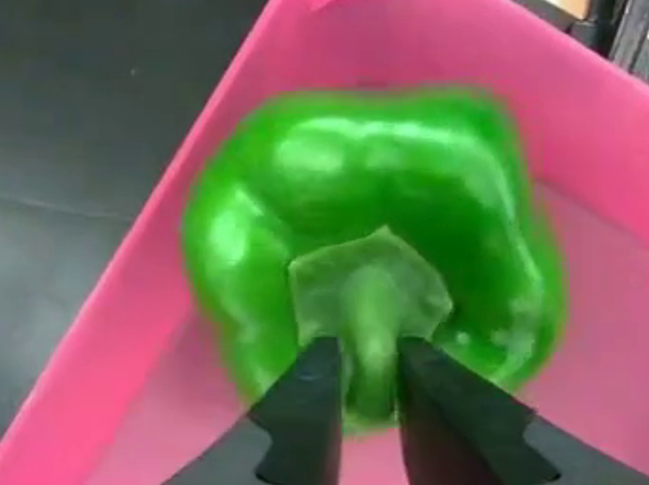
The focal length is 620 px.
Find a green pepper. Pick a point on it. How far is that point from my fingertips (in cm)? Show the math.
Where the fingertips would meet: pixel (384, 371), depth ~ 10.9 cm
Green pepper: pixel (367, 237), depth ~ 11.1 cm
Forward = object depth - fingertip depth = 11.1 - 10.9 = 0.2 cm
Right of the fingertips ~ -0.3 cm
Down from the fingertips ~ -2.4 cm
Total distance = sqrt(forward**2 + right**2 + down**2) = sqrt(0.2**2 + (-0.3)**2 + (-2.4)**2) = 2.4 cm
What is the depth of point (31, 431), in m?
0.129
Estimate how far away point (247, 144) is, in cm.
11.3
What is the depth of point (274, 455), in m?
0.065
